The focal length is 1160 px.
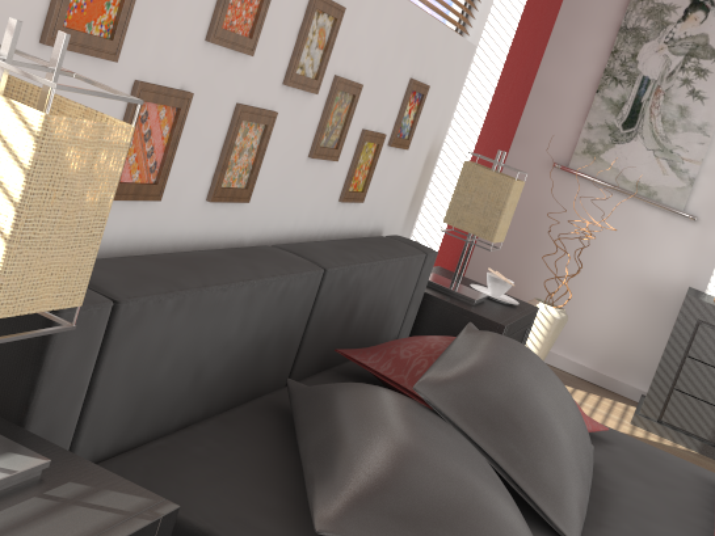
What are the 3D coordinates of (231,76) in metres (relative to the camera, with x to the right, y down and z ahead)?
(-0.23, -0.35, 2.20)

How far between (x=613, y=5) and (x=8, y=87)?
14.9ft

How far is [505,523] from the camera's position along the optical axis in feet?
5.94

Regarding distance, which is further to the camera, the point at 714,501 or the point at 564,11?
the point at 564,11

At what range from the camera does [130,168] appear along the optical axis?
1.95 metres

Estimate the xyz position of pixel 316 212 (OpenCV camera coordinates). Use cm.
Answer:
(-10, -14, 295)

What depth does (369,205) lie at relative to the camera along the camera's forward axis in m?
3.37

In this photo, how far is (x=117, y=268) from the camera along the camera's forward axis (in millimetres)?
1815

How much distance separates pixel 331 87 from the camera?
2714mm

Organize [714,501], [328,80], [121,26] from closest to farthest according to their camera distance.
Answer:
[121,26] < [328,80] < [714,501]

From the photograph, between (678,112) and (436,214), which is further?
(678,112)

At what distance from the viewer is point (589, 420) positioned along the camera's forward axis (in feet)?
9.91

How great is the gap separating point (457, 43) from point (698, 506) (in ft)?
5.29

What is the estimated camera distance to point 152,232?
2.12 meters

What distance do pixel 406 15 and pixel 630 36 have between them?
2.69m

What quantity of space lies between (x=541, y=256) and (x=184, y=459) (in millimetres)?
3953

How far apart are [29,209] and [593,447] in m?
1.95

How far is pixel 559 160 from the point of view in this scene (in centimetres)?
559

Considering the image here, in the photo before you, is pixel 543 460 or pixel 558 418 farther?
pixel 558 418

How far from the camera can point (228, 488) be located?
6.00 feet

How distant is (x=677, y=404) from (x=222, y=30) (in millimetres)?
3429

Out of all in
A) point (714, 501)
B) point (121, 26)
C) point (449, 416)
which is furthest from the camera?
point (714, 501)

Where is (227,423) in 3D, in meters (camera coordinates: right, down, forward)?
(-0.24, 0.29, 2.12)
